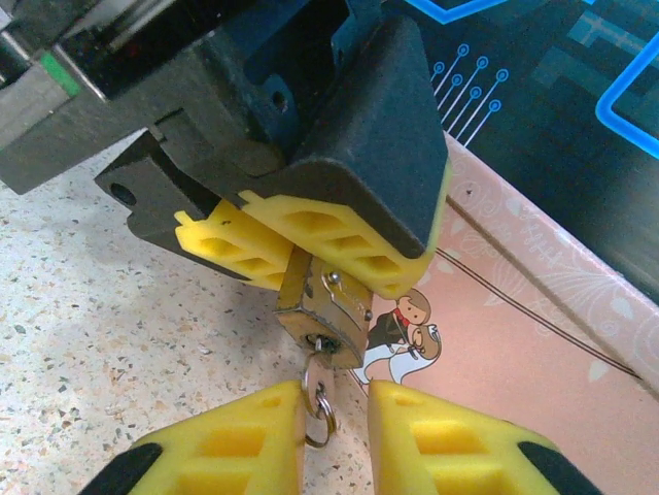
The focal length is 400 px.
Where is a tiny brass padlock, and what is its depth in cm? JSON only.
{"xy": [323, 303], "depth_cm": 9.1}
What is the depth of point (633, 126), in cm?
52.7
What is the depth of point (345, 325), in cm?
9.5
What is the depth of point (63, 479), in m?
0.121
